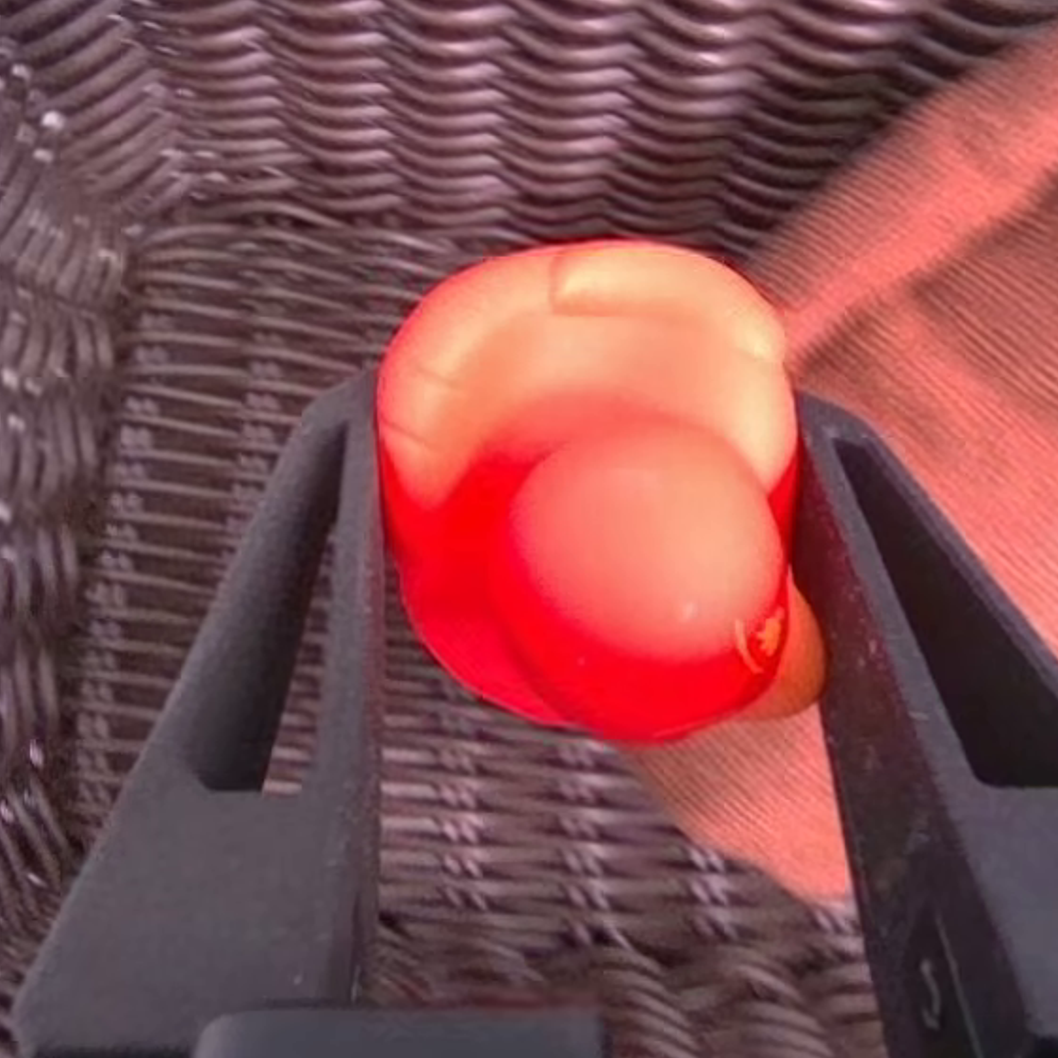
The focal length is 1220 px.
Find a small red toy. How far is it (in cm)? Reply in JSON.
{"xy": [587, 389], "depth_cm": 10.2}
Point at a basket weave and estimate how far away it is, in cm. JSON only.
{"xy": [83, 68], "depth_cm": 19.4}
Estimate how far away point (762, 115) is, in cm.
19.4
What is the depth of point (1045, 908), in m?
0.066
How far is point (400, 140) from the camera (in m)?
0.212
